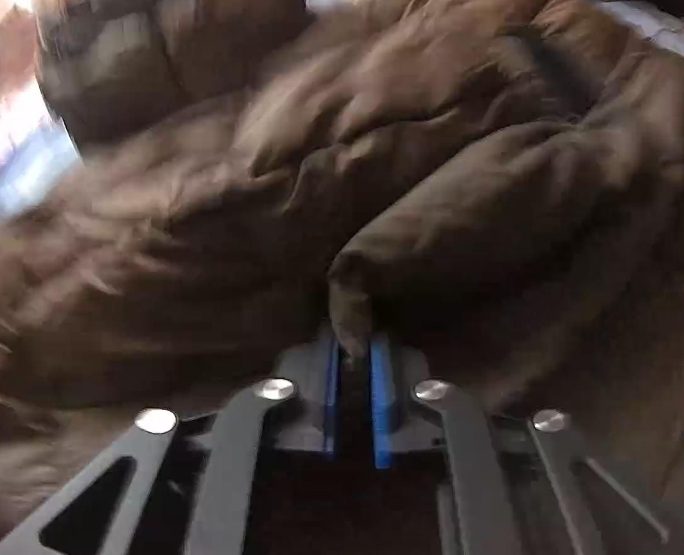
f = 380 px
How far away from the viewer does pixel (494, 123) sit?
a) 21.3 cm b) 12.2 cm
b) 12.2 cm
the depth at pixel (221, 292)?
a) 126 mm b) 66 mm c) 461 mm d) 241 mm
a) 126 mm
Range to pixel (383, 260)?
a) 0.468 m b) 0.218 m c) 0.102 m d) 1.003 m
c) 0.102 m
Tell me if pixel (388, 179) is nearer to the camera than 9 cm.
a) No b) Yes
a) No
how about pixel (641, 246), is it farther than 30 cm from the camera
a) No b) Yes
a) No
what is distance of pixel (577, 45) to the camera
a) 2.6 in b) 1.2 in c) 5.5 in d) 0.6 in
c) 5.5 in
